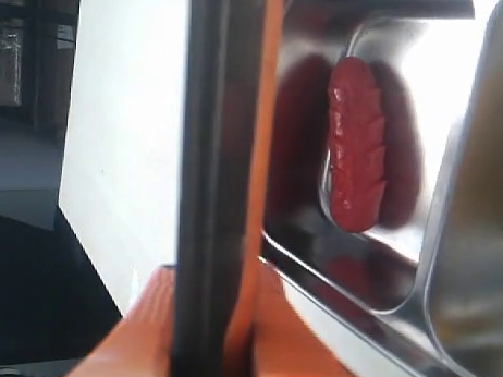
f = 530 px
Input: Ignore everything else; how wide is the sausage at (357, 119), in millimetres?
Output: roughly 28 millimetres
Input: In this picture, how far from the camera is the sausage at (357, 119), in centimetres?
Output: 28.2 centimetres.
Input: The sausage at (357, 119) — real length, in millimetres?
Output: It measures roughly 94 millimetres.
